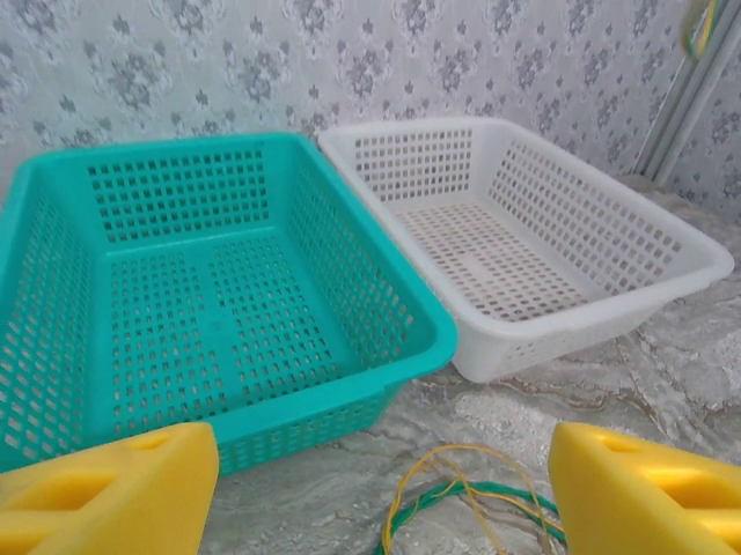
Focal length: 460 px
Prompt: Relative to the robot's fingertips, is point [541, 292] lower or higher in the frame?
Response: Point [541, 292] is higher in the frame.

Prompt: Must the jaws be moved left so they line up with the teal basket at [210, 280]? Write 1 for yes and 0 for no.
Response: 1

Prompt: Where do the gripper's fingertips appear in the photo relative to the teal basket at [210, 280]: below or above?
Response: The gripper's fingertips appear below the teal basket at [210, 280] in the photo.

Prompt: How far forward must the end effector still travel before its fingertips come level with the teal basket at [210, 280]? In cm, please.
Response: Roughly 33.0 cm ahead of the tips.

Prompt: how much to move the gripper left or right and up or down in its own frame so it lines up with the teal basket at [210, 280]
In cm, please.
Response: The gripper should go 16.8 cm to the left and 12.2 cm down.

